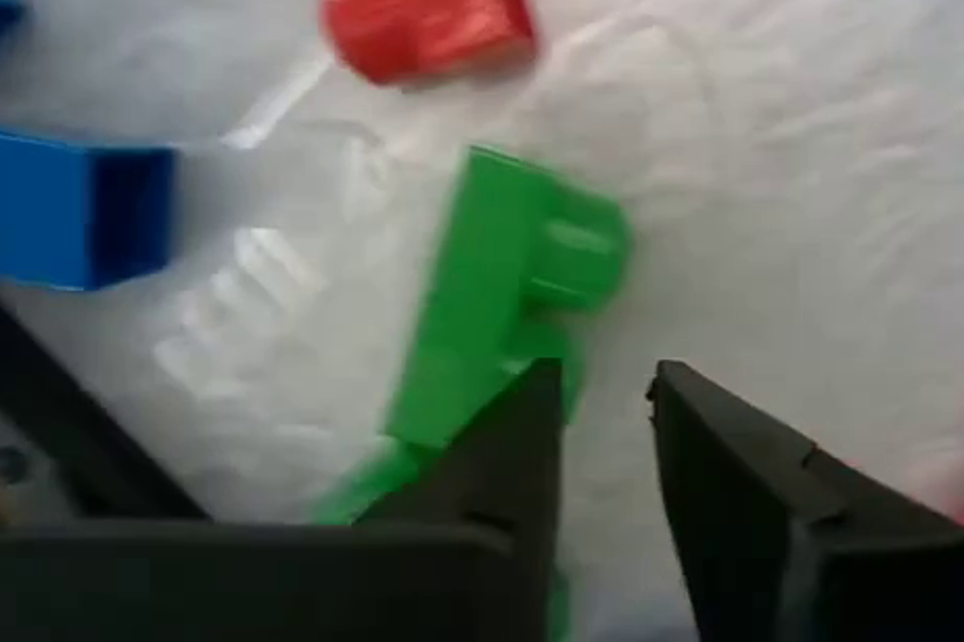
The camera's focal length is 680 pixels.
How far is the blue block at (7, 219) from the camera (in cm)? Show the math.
Real size ≈ 3.2 cm
Edges: (1, 275), (18, 137)
Size in pixels = √((18 − 1)² + (275 − 137)²) = 139 px
Distance = focal length × real size ÷ size in pixels = 680 × 3.2 ÷ 139 = 15.7 cm
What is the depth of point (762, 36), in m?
0.153
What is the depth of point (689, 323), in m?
0.170
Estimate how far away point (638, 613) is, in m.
0.189
